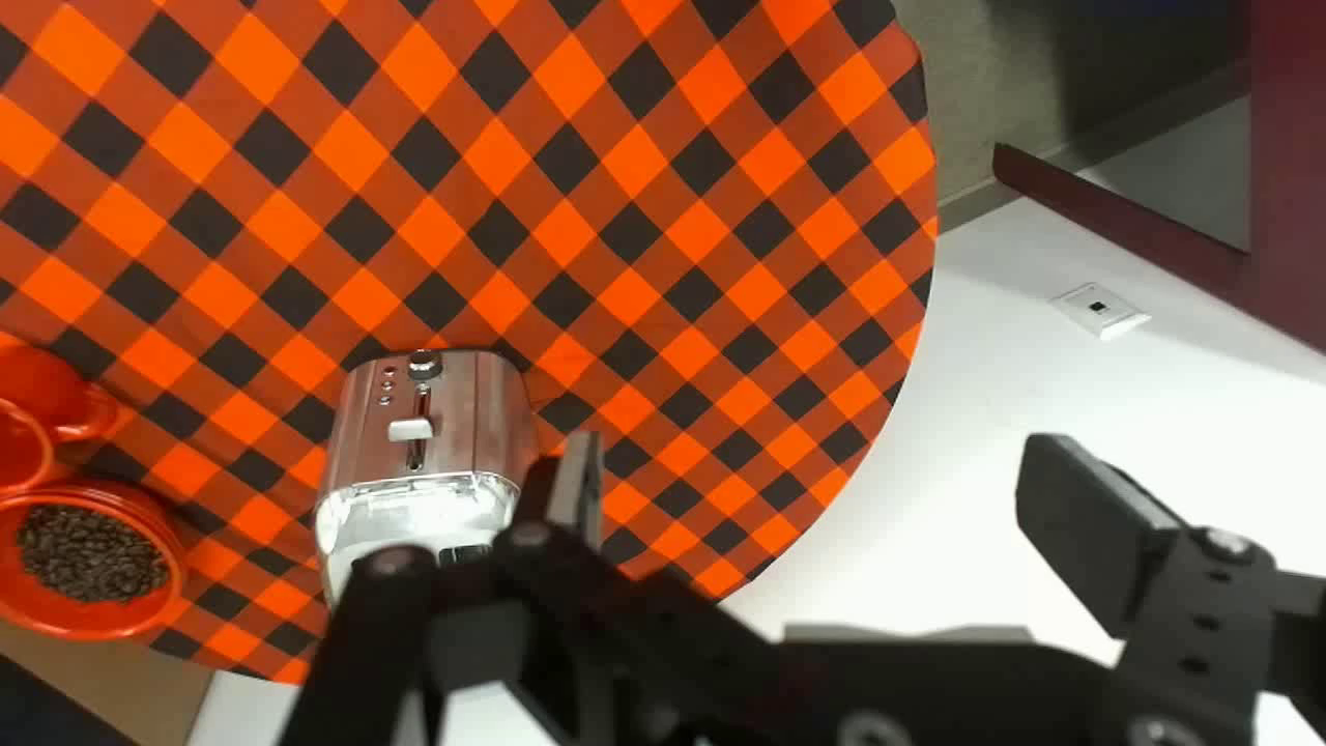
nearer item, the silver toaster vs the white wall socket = the silver toaster
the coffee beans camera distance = 652 millimetres
